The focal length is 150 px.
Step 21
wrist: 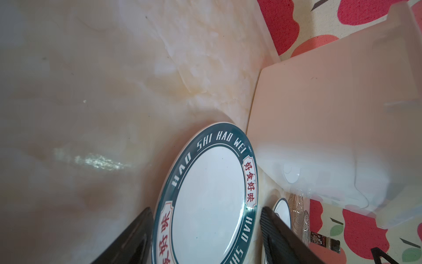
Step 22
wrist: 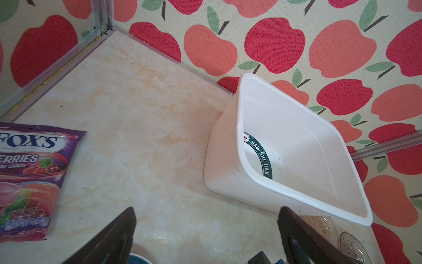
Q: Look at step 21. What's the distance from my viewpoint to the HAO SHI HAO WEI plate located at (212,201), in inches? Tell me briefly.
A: Around 7.2 inches.
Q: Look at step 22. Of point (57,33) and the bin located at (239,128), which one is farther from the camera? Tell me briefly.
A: Point (57,33) is more distant.
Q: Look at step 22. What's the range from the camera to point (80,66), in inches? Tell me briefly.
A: Around 13.8 inches.
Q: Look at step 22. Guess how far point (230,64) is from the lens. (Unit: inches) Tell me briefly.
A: Looks like 20.6 inches.
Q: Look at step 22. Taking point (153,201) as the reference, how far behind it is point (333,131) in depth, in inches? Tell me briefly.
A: Roughly 4.2 inches farther from the camera.
